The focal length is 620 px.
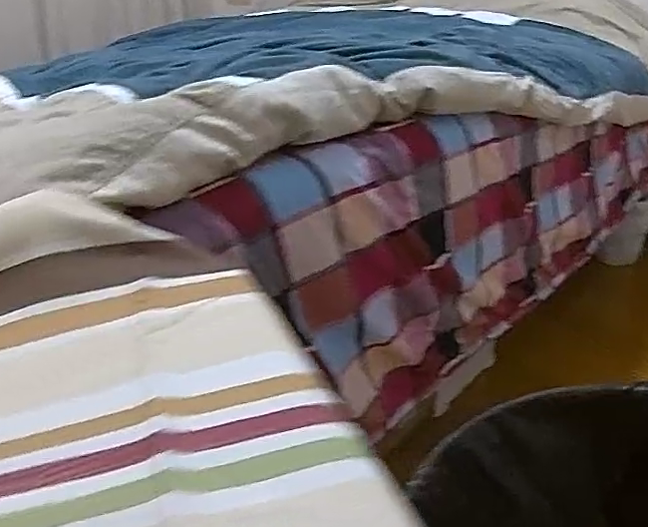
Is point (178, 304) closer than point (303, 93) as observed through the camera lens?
Yes

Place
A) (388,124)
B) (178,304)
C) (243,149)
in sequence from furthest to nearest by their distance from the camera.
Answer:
(388,124) → (243,149) → (178,304)

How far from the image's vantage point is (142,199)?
43.7 cm

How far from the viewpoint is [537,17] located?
4.916ft

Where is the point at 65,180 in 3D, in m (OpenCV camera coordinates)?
(-0.181, -0.068, 0.411)

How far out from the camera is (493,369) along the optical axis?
4.047 ft

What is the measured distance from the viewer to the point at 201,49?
50.63 inches

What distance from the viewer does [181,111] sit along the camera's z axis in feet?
1.567

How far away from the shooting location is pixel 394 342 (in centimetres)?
68.4

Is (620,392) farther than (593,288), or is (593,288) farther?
(593,288)

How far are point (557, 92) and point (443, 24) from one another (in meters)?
0.589

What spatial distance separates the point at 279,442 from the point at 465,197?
600 mm

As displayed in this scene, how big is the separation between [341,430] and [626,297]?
1.492 m

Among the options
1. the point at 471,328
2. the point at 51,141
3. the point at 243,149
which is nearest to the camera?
the point at 51,141

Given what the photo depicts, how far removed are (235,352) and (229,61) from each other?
1.639 feet

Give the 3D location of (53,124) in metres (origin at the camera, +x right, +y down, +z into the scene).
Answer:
(-0.226, -0.131, 0.483)

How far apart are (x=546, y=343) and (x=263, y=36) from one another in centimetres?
91.7

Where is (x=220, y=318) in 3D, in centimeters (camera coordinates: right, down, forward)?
(-4.7, 2.5, 27.8)

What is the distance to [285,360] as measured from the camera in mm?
247

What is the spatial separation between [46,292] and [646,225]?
1629 millimetres

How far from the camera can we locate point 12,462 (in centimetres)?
20.1

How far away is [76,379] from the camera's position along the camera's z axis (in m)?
0.244

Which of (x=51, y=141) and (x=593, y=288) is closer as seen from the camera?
(x=51, y=141)
